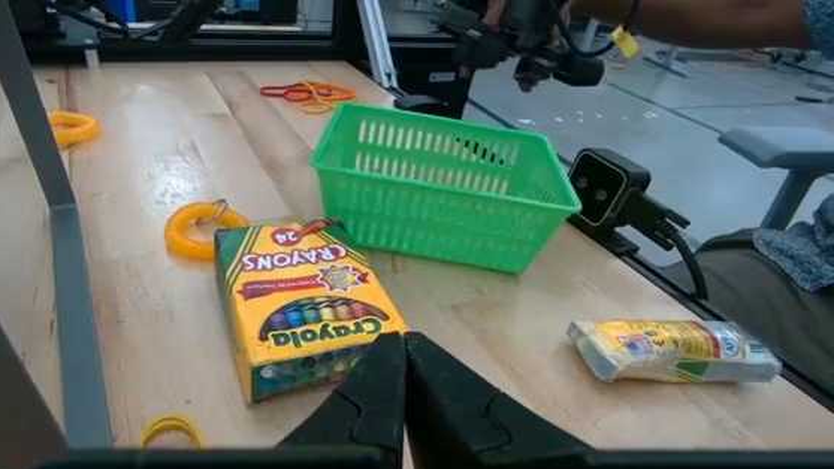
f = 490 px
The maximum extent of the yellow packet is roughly 4.0in.
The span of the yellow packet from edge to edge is 1.3in.
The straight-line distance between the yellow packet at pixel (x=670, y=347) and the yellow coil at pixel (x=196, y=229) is 10.6in.
